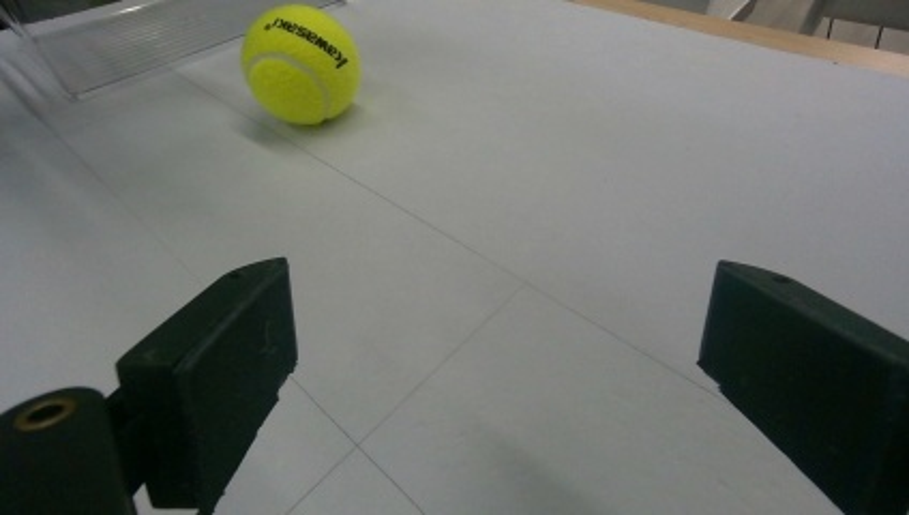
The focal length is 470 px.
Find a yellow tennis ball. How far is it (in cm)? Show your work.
Position in the image: (301, 59)
Edges: (243, 64), (359, 64)
Apparent size = 359 - 243 = 116 px
True size ~ 6.4 cm
Depth = focal length * true size / apparent size = 470 * 6.4 / 116 = 25.9 cm
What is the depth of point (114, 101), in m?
0.329
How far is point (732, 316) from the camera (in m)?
0.080
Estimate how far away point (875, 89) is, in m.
0.297
